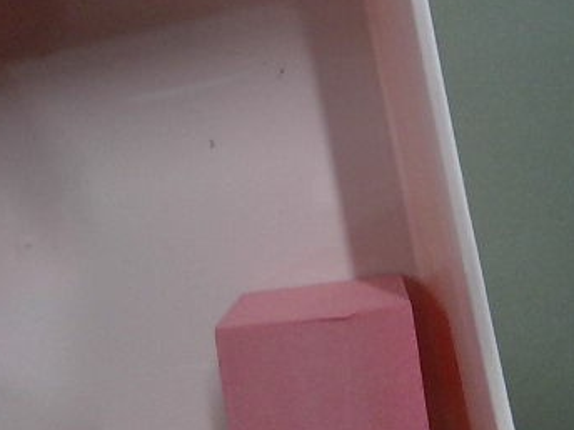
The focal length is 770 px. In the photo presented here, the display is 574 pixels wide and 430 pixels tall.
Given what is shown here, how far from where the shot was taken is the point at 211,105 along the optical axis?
305 millimetres

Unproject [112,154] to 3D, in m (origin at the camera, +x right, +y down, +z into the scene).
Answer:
(-0.071, -0.025, 0.310)

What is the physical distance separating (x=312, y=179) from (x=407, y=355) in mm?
87

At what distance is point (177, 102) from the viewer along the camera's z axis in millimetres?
306

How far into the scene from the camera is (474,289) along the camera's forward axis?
202 millimetres

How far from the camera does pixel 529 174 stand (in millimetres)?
298

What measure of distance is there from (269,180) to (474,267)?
12.1 centimetres

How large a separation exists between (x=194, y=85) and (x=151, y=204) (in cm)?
5.1

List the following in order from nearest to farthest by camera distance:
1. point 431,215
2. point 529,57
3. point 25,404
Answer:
point 431,215 < point 529,57 < point 25,404

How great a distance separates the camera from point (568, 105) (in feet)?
0.968

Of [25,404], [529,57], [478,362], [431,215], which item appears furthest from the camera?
[25,404]

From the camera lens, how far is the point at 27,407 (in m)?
0.322

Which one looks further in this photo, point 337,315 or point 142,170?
point 142,170

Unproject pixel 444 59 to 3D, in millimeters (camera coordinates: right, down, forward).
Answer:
(61, -61, 297)

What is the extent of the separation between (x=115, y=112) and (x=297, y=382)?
0.438 feet

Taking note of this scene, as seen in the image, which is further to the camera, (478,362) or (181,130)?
(181,130)

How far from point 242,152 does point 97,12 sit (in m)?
0.082

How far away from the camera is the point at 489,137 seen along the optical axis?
29.8cm

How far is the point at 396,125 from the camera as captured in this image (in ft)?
0.976

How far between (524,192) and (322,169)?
0.256ft

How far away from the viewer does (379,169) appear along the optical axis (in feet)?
0.989

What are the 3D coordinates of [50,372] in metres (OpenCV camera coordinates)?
(-0.096, 0.064, 0.320)

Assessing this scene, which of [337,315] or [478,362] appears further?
[337,315]
